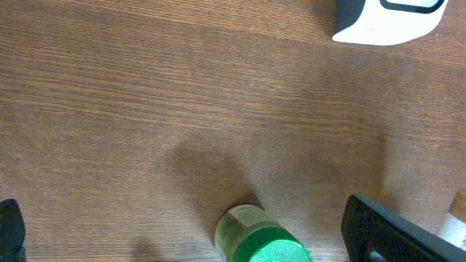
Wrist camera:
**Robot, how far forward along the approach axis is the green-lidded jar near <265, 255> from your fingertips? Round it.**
0.12 m

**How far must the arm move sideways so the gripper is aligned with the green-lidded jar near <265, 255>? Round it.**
0.07 m to the right

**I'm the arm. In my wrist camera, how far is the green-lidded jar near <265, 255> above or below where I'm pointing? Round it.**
0.16 m down

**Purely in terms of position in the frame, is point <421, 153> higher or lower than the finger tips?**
higher

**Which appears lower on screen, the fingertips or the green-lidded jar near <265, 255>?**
the green-lidded jar near <265, 255>

